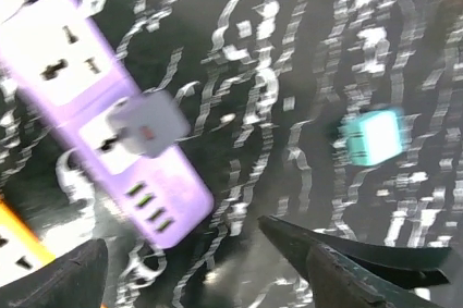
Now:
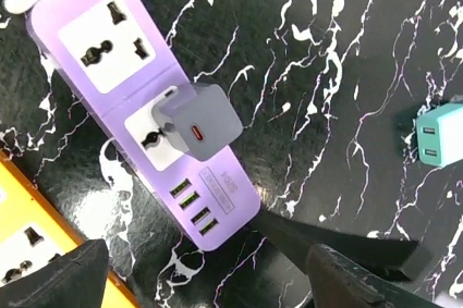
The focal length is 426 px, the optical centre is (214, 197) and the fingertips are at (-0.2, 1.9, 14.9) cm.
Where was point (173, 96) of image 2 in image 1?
[125, 105]
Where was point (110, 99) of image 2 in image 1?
[67, 110]
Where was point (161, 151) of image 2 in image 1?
[117, 156]
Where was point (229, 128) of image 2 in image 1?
[177, 128]
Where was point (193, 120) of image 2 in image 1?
[144, 121]
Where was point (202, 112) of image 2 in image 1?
[151, 114]
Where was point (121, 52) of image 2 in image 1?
[75, 69]
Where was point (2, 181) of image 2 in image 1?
out of view
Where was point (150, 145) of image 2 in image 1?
[106, 151]
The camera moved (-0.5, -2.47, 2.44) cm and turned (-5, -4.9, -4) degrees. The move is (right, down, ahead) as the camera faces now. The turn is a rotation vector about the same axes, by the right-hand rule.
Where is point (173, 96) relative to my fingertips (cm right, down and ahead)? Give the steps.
Same point in image 1: (125, 105)
Lens distortion: small
Without the rotation = (125, 105) rotated by (5, 4.9, 4) degrees = (169, 62)
Shift in y = 62 - 96 = -34 px
Pixels from centre = 62 - 197 = -135 px
Depth = (focal length · move down - pixels from centre · move ahead) / shift = (426 · (-2.47) - (-135) · 2.44) / (-34) = (-1052.22 - (-329.4)) / (-34) = -722.82 / (-34) = 21.3 cm
Right of the camera = (x - centre x) · depth / focal length = (173 - 214) · 21.3 / 426 = -2.1 cm
Down from the camera = (y - centre y) · depth / focal length = (96 - 197) · 21.3 / 426 = -5.1 cm
From the fingertips = (right, down, depth) - fingertips = (-2.1, -5.1, 21.3) - (-0.2, 1.9, 14.9) = (-1.9, -7.0, 6.4) cm
If I closed now, would that point be between the fingertips? no
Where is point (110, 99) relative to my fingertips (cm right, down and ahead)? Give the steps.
Same point in image 1: (67, 110)
Lens distortion: small
Without the rotation = (67, 110) rotated by (5, 4.9, 4) degrees = (111, 64)
Shift in y = 64 - 99 = -35 px
Pixels from centre = 64 - 197 = -133 px
Depth = (focal length · move down - pixels from centre · move ahead) / shift = (426 · (-2.47) - (-133) · 2.44) / (-35) = (-1052.22 - (-324.52)) / (-35) = -727.7 / (-35) = 20.8 cm
Right of the camera = (x - centre x) · depth / focal length = (110 - 214) · 20.8 / 426 = -5.1 cm
Down from the camera = (y - centre y) · depth / focal length = (99 - 197) · 20.8 / 426 = -4.8 cm
From the fingertips = (right, down, depth) - fingertips = (-5.1, -4.8, 20.8) - (-0.2, 1.9, 14.9) = (-4.9, -6.7, 5.9) cm
If I closed now, would that point be between the fingertips? no
